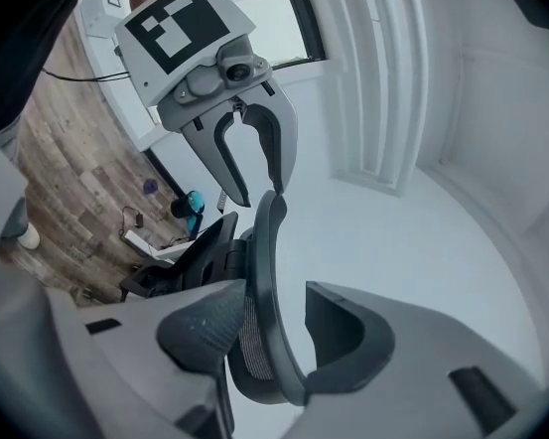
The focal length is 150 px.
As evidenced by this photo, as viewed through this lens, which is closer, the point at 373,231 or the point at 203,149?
the point at 203,149

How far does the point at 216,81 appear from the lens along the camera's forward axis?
0.085 m

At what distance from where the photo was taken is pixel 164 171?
1.218 metres

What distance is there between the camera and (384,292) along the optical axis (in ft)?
2.252

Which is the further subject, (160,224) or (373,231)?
(160,224)

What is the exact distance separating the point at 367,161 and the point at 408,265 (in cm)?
111.8

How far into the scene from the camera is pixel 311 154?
4.257 ft

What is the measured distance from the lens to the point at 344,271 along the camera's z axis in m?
0.845

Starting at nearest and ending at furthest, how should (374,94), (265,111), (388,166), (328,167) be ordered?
(265,111), (374,94), (388,166), (328,167)

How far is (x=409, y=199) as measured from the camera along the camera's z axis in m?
1.008

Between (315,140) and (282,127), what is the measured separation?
4.297 feet

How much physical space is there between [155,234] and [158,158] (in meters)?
0.701

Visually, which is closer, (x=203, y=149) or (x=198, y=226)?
(x=203, y=149)

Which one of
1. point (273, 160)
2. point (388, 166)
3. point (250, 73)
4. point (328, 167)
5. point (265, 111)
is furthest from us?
point (328, 167)

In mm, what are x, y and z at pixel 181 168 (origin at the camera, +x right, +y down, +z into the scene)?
(-878, -471, 1234)

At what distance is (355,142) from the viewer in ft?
4.094

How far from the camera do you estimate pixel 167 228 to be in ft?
4.020

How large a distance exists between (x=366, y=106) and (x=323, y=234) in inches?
46.35

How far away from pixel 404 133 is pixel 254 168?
124.7 centimetres

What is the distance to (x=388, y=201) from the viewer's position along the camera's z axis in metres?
1.070

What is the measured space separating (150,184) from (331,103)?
171.4 centimetres

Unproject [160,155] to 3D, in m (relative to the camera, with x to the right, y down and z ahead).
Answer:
(-1.046, -0.572, 1.110)

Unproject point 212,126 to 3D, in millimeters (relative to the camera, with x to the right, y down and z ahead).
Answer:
(-52, -78, 109)
